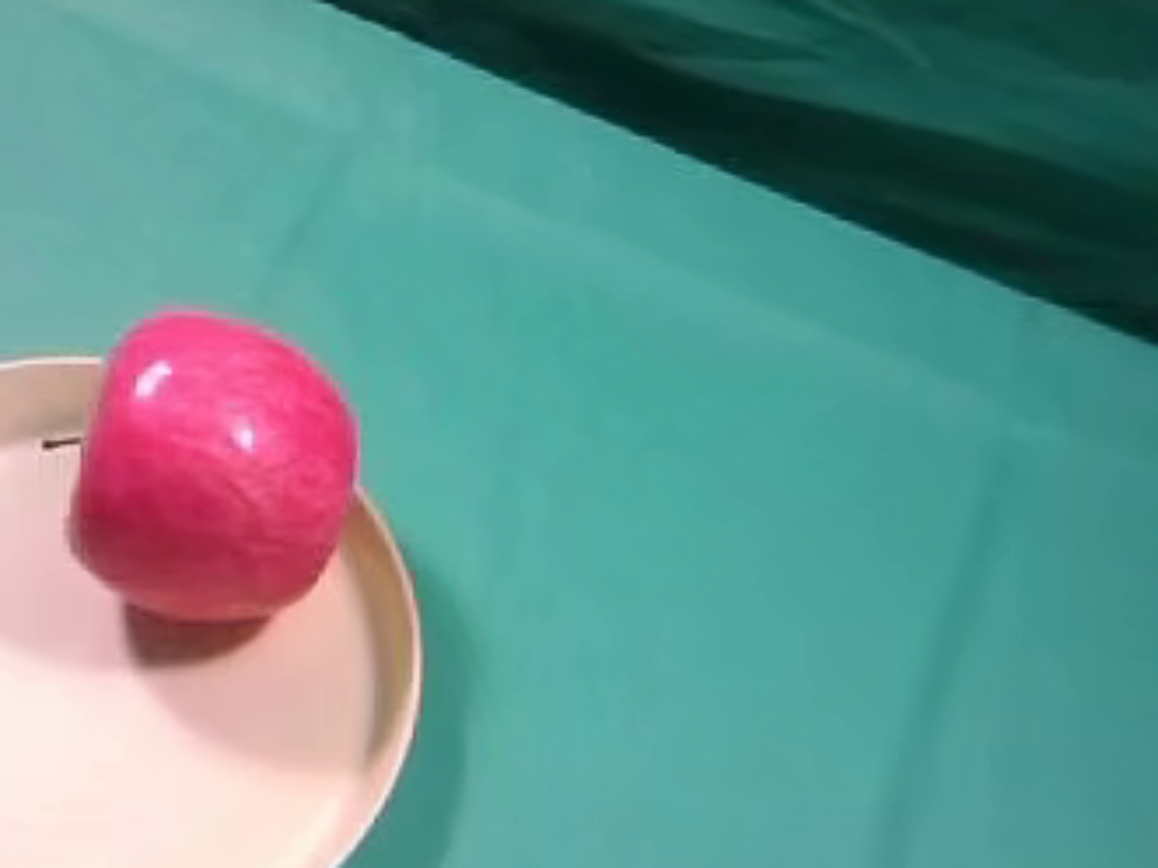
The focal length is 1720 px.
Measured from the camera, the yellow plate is 44.9 cm away.
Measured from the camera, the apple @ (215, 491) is 41.0 cm away.
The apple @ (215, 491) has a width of 6.6 cm.
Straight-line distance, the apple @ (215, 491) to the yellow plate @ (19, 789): 10.1 cm.
